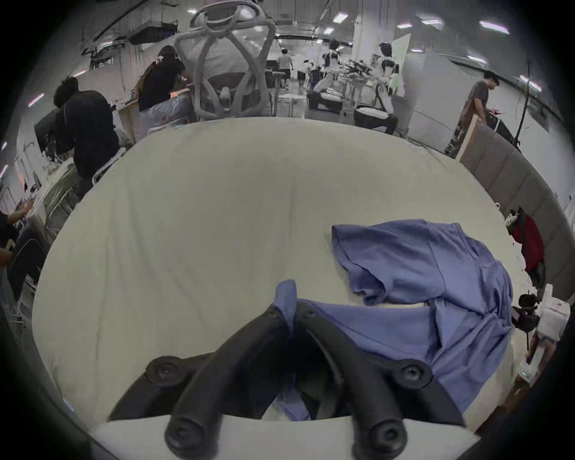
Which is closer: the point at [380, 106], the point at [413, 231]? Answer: point at [413, 231]
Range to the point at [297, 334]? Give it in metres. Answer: 0.082
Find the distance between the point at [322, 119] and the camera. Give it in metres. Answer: 2.308
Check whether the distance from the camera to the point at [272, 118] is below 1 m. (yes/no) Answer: yes
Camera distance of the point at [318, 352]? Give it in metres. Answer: 0.066
